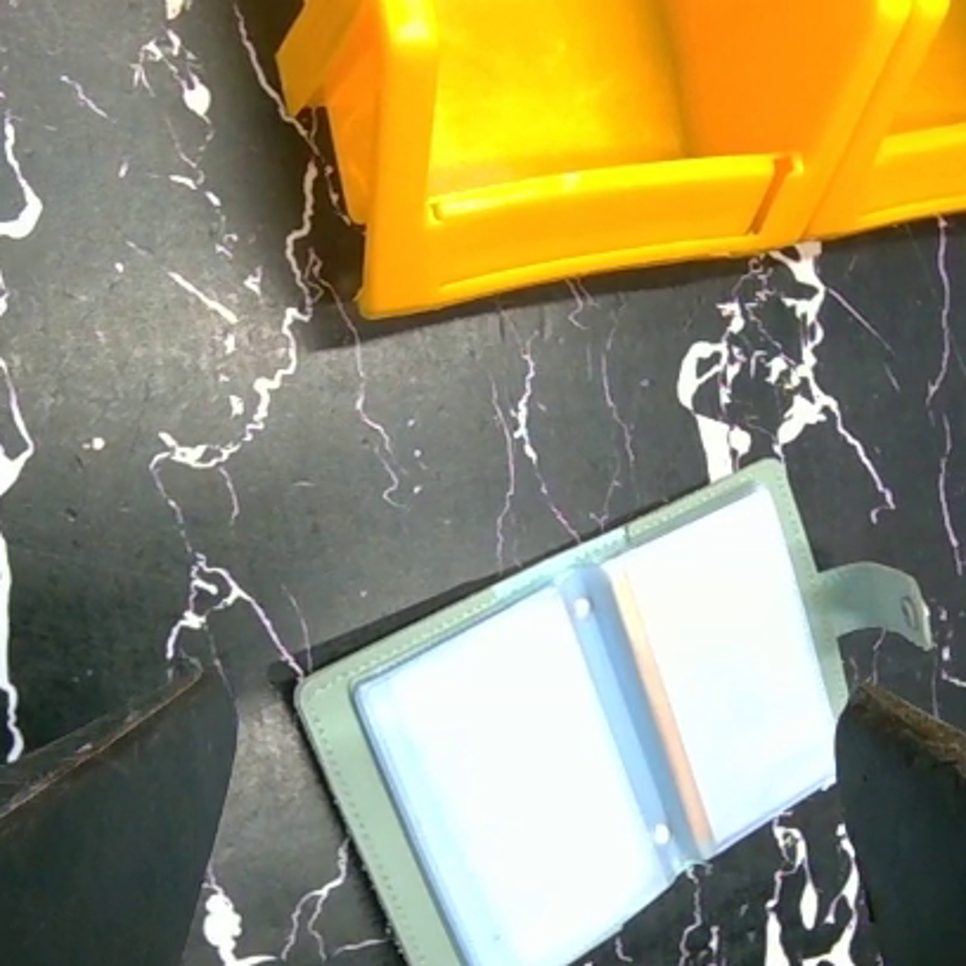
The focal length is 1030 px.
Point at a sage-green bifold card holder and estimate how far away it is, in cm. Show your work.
Pixel: (564, 735)
Endpoints: (365, 867), (920, 596)
Span in pixels = √((920 − 365)² + (867 − 596)²) = 618 px
Physical span ≈ 16.7 cm
Depth = focal length × physical span ÷ span in pixels = 1030 × 16.7 ÷ 618 = 27.8 cm
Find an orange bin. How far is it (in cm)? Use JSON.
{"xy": [578, 136], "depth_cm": 26.8}
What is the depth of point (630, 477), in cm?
28.8
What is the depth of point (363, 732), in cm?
24.8
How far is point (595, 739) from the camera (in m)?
0.276
